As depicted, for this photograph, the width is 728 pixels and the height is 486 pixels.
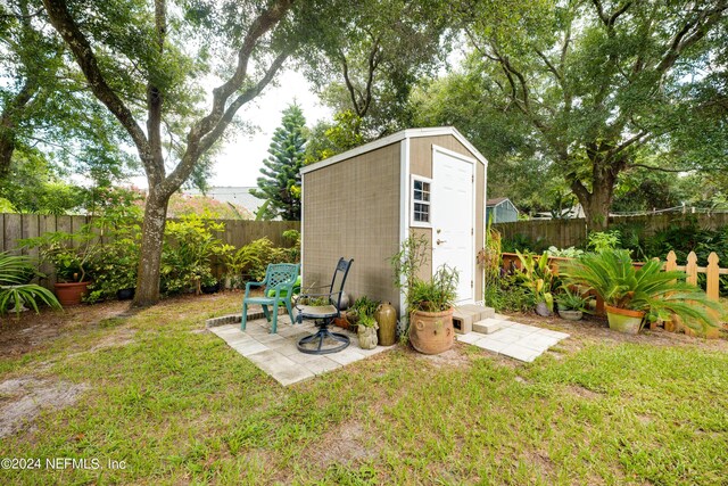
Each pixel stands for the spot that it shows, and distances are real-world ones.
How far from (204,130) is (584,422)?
6760 mm

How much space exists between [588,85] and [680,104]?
2.17 m

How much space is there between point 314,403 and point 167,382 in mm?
1427

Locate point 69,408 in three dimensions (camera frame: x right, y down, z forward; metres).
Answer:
(-2.30, 1.29, 2.22)

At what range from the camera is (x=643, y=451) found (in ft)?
5.66

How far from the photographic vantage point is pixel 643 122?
5633 millimetres

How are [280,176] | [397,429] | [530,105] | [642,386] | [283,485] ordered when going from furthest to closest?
[280,176], [530,105], [642,386], [397,429], [283,485]

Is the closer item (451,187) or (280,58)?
(451,187)

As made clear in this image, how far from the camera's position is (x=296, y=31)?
544 cm

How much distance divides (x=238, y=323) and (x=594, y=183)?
32.9 feet

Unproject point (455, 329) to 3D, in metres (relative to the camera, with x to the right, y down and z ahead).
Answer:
(1.31, 1.24, 4.07)

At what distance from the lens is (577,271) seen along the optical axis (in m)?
4.37

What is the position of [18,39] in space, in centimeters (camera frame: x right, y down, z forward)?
(-550, -324, 452)

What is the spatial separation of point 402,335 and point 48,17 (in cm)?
719

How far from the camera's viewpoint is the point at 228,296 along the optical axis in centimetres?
637

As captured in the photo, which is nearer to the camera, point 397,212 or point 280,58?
point 397,212

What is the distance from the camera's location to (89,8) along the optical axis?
4.17 m

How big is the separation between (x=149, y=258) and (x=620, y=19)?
39.5 feet

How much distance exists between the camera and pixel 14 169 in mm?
8586

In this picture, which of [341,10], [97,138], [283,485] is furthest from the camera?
[97,138]

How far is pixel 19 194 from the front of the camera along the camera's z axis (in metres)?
6.82

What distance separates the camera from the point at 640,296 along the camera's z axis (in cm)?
379

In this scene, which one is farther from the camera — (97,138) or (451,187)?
(97,138)
